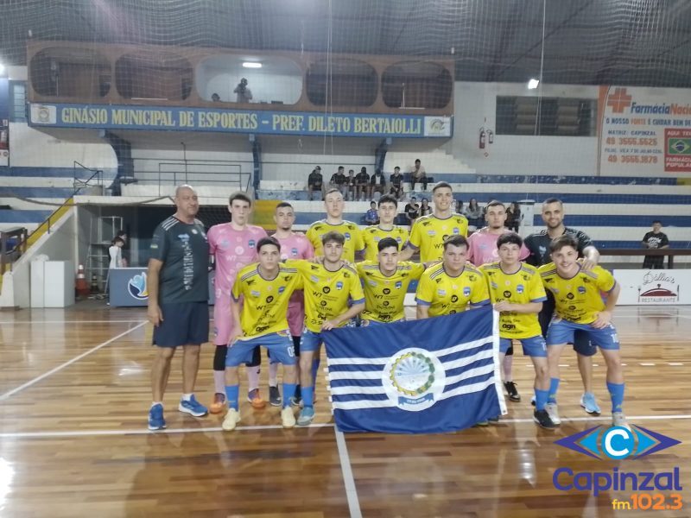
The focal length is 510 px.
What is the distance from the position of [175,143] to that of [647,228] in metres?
14.6

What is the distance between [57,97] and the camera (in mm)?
13562

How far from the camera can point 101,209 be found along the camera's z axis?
13727 mm

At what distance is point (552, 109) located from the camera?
16375 mm

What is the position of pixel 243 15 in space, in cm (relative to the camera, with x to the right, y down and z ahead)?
(-259, -615, 1280)

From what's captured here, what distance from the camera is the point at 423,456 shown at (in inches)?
129

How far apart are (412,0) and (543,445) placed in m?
11.2

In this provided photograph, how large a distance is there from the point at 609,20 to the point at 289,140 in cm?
885

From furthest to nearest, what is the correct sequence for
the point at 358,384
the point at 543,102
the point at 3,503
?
the point at 543,102 → the point at 358,384 → the point at 3,503

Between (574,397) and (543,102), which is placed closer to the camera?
(574,397)

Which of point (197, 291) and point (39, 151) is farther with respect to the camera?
point (39, 151)

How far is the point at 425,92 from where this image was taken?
593 inches

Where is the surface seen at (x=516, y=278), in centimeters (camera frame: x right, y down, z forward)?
(130, 15, 384)

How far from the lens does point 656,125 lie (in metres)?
16.4

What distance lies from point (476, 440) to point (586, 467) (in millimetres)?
707

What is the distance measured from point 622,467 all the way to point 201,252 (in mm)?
3182

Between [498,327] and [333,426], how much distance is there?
1442 millimetres

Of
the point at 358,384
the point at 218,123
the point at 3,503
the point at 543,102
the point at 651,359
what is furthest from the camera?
the point at 543,102

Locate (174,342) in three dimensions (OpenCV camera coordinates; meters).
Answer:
(-1.26, 0.62, 3.73)

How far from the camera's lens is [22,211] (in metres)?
13.3

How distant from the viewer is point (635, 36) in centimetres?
1318

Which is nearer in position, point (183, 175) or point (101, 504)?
point (101, 504)

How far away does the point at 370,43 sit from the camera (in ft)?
46.6
